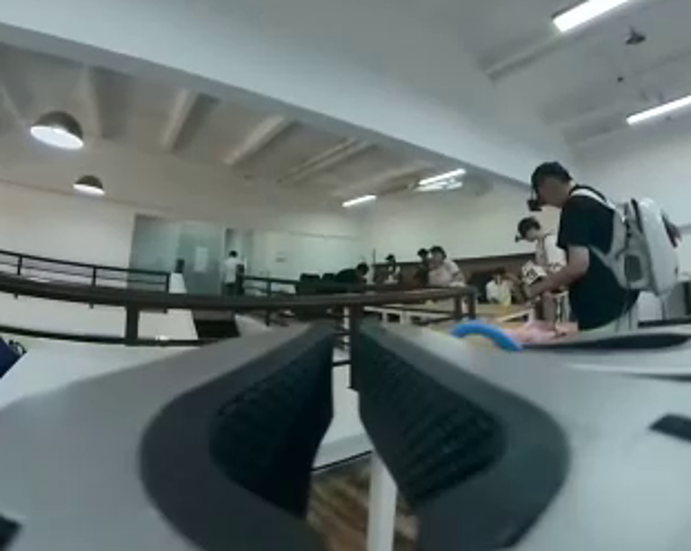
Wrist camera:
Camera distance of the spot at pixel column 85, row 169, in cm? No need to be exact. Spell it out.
Five hundred thirty-three centimetres
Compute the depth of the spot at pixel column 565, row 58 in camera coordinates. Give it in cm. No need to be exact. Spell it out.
Three hundred six centimetres
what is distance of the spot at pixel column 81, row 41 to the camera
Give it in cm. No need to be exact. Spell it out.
One hundred sixteen centimetres
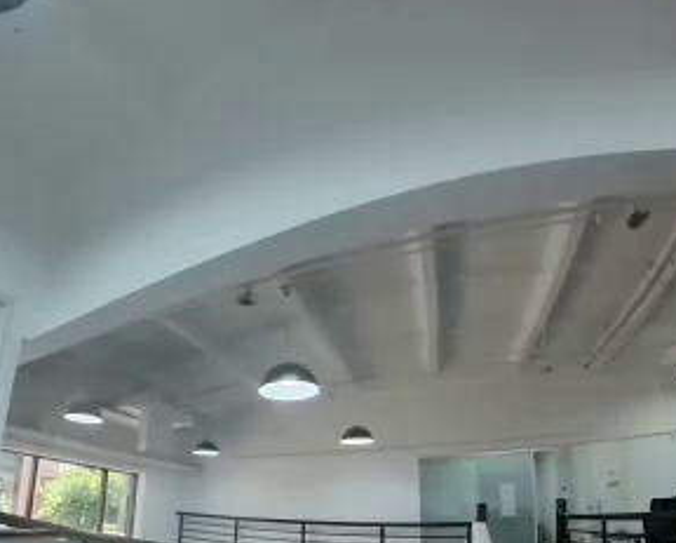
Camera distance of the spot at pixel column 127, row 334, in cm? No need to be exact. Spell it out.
Four hundred forty-five centimetres
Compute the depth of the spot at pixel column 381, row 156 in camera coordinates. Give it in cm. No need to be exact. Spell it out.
One hundred fifty-seven centimetres
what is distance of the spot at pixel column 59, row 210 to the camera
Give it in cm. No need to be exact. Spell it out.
Two hundred forty-five centimetres
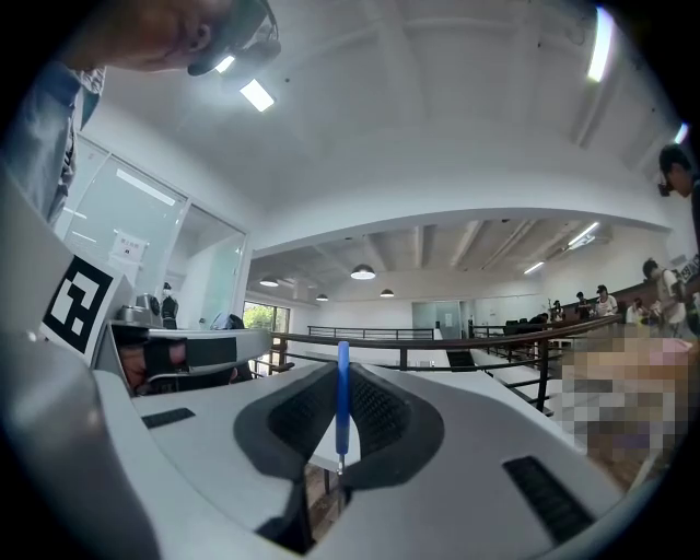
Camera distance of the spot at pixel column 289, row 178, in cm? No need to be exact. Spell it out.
Two hundred fifty-eight centimetres
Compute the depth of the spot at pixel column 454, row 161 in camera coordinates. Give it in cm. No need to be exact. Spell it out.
One hundred fifty-one centimetres
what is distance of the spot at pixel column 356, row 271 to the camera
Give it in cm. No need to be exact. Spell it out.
Three hundred forty centimetres
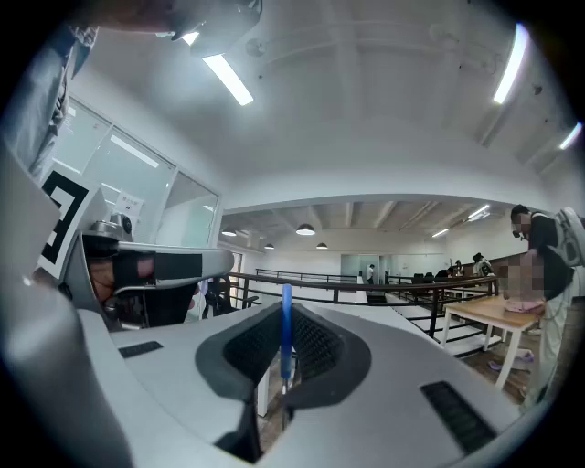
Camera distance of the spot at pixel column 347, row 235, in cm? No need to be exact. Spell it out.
Seven hundred eighteen centimetres
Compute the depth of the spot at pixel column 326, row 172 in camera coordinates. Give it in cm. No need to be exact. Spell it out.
Two hundred five centimetres
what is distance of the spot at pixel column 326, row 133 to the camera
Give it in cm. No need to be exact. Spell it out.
Two hundred twenty-five centimetres
